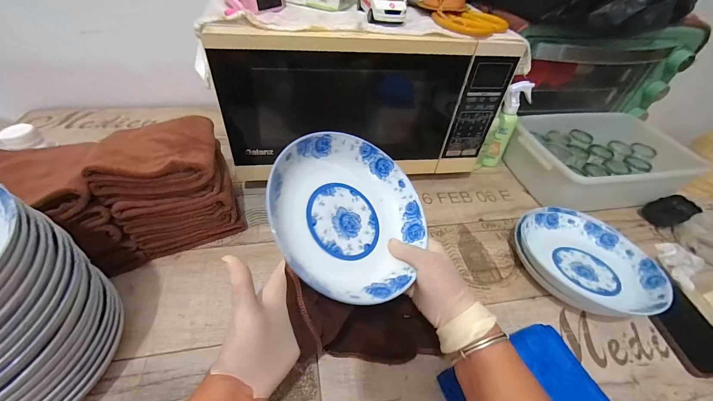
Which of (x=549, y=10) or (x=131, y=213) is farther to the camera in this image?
(x=549, y=10)

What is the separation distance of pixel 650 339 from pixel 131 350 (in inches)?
26.43

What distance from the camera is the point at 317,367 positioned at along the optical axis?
1.186 ft

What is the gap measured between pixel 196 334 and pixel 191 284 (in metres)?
0.075

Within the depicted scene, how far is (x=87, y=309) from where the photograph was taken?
0.959 ft

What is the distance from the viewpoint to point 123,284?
1.359 feet

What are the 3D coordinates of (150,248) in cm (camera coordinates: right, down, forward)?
(-29.3, 6.8, 43.1)

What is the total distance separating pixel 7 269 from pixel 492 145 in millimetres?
693

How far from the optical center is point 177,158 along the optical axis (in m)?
0.401

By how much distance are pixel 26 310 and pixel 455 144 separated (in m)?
0.568

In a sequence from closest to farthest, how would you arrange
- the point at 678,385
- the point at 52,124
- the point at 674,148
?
the point at 678,385 → the point at 674,148 → the point at 52,124

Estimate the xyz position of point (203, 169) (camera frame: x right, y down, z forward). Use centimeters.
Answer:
(-20.2, -4.1, 40.0)

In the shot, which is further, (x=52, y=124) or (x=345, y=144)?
(x=52, y=124)

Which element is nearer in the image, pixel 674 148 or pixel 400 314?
pixel 400 314

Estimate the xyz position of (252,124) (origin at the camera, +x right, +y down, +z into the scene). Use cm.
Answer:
(-20.0, -14.7, 58.2)

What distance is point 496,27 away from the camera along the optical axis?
44.6 cm

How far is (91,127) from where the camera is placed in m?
0.667

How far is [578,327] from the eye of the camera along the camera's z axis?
1.376ft

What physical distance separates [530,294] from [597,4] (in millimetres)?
452

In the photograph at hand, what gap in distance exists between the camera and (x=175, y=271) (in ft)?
1.428

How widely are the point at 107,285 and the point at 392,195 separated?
34.4 cm

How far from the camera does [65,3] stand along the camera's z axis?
3.779 ft

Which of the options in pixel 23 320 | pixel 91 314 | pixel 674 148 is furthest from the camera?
pixel 674 148
